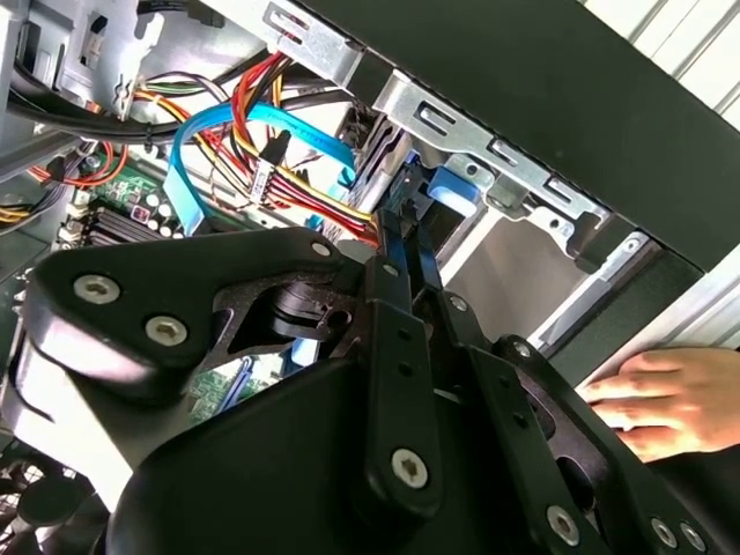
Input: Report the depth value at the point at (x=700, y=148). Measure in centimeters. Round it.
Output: Depth: 13 cm.
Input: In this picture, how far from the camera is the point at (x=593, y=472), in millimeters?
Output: Its depth is about 93 mm.
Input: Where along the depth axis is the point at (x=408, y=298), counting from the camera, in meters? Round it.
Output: The point at (x=408, y=298) sits about 0.11 m away.
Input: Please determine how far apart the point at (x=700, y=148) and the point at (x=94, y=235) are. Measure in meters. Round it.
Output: About 0.34 m.
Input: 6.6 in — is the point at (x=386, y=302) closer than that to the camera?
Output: Yes
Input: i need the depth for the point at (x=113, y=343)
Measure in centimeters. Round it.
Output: 6 cm from the camera.
